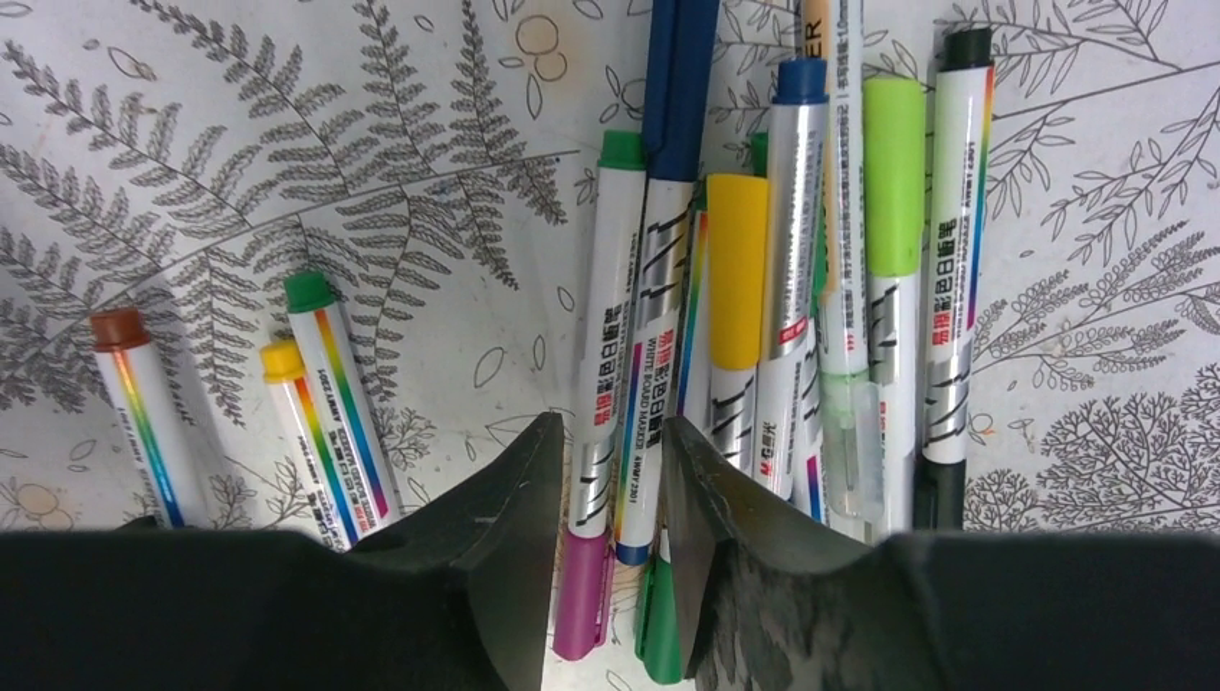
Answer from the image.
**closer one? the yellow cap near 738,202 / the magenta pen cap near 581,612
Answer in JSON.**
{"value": "yellow cap"}

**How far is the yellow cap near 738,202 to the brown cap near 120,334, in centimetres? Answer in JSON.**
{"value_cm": 13.8}

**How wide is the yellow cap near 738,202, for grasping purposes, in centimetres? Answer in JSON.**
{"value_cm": 1.1}

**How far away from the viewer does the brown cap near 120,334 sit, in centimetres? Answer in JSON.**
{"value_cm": 13.7}

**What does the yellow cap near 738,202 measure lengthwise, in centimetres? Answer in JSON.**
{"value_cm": 4.1}

